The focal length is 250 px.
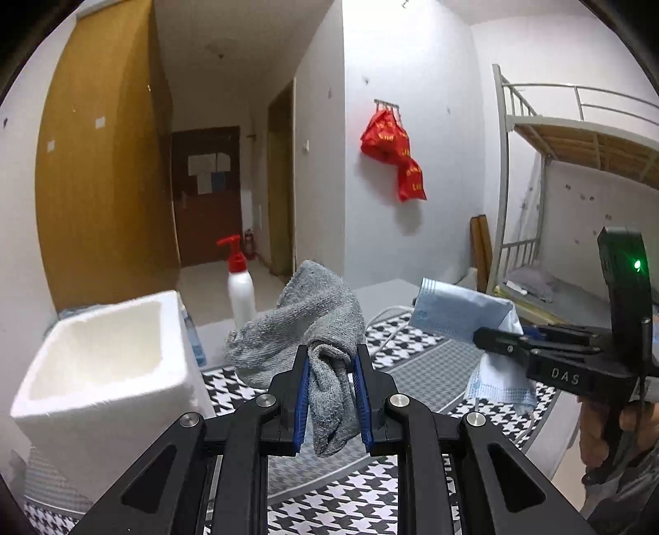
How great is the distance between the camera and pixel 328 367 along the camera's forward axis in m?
0.11

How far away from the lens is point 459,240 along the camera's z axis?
6.551ft

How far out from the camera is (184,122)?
2.61m

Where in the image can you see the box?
[103, 362]

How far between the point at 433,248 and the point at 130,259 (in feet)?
6.89

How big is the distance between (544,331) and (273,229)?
283.7 cm

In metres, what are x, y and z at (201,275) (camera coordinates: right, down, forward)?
(-1.703, -0.143, 3.006)

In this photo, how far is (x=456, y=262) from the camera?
2.06 m

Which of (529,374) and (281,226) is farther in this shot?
(281,226)

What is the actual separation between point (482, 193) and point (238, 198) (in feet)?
10.49

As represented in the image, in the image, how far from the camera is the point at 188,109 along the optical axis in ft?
8.40

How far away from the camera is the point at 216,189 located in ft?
10.60

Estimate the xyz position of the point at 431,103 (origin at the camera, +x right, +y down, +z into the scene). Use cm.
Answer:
(74.0, -136.1, 141.0)

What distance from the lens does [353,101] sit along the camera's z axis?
1.18 meters

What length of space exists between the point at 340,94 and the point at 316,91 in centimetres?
35.9

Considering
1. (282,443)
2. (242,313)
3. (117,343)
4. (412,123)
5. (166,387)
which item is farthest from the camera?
(412,123)

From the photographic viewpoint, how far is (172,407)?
0.12m

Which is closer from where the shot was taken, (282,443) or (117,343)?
(282,443)

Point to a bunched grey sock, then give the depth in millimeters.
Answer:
(317, 329), 115 millimeters
